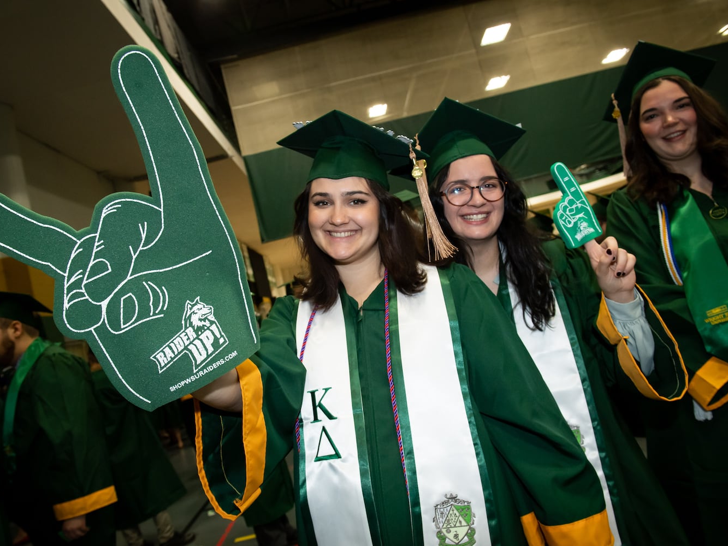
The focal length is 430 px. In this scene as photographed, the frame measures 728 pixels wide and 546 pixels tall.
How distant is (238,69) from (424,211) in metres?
5.51

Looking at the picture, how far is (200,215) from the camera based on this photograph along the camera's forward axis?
0.88m

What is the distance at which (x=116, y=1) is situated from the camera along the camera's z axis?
369 cm

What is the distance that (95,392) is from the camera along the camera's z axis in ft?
10.3

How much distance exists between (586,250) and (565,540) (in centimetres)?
85

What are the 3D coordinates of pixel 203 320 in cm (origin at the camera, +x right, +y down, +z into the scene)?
(-33, 10, 87)

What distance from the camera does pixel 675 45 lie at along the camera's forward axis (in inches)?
218

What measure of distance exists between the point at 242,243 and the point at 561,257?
10.9 metres

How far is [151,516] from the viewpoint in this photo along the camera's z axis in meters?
3.15

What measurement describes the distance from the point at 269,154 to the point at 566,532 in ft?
15.8

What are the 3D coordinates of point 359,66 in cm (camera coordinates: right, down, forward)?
(-6, -283, 593)

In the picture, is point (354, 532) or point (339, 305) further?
point (339, 305)

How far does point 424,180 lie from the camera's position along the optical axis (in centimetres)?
152

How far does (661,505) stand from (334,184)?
4.66ft

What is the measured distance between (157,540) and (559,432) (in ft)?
12.8

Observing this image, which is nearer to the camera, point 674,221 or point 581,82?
point 674,221

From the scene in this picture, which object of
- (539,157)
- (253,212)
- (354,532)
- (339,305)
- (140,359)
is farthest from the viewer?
(253,212)

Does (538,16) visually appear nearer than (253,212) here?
Yes

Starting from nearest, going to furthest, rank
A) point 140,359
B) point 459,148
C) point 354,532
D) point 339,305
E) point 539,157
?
point 140,359 → point 354,532 → point 339,305 → point 459,148 → point 539,157

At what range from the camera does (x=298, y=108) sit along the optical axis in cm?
575

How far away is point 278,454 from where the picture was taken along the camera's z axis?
3.71 ft

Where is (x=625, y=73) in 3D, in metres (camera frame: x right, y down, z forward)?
(1.10, -0.84, 1.86)

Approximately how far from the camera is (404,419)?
1.17 meters
